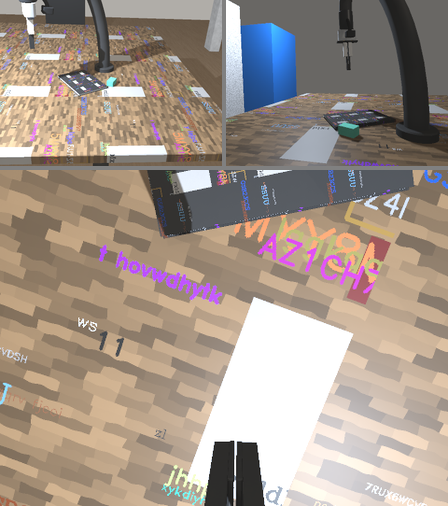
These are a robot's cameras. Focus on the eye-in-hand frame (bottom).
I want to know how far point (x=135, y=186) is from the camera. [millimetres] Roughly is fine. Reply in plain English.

The camera is 284 mm from point (x=135, y=186).

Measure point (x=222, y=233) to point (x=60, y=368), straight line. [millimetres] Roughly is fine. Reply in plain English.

I get 175 mm.

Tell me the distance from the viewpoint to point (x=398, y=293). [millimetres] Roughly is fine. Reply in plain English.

Maybe 276 mm.

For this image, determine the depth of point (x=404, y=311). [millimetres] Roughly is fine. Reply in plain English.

The depth is 277 mm.

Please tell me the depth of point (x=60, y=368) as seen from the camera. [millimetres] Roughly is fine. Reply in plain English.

It's 308 mm away.

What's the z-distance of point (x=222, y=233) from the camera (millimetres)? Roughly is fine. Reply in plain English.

About 282 mm.

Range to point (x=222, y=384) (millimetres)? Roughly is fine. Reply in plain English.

297 mm.

